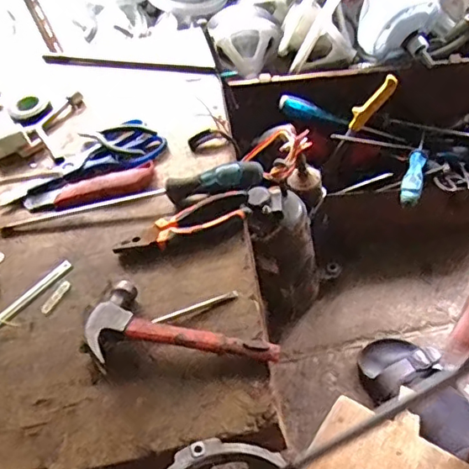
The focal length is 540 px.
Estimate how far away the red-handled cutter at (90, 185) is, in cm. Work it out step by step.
Opposite edges: (26, 208), (155, 174)
Actual span across the line of sight: about 16.3 cm
Span in the image = sqrt((155 - 26)^2 + (208 - 174)^2) = 133 px
Distance = focal length * actual span / span in the image = 540 * 16.3 / 133 = 66.2 cm
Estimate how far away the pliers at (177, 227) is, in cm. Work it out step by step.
Opposite edges: (113, 247), (246, 200)
Actual span across the line of sight: about 15.8 cm
Span in the image = sqrt((246 - 113)^2 + (247 - 200)^2) = 141 px
Distance = focal length * actual span / span in the image = 540 * 15.8 / 141 = 60.5 cm
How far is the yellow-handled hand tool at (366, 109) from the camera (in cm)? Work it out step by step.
Opposite edges: (398, 80), (334, 153)
Actual span across the line of sight: about 16.0 cm
Span in the image = sqrt((398 - 334)^2 + (153 - 80)^2) = 97 px
Distance = focal length * actual span / span in the image = 540 * 16.0 / 97 = 89.1 cm
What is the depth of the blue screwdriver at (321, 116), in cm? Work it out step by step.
Opposite edges: (278, 102), (391, 139)
Actual span across the line of sight: about 20.4 cm
Span in the image = sqrt((391 - 278)^2 + (139 - 102)^2) = 119 px
Distance = focal length * actual span / span in the image = 540 * 20.4 / 119 = 92.6 cm
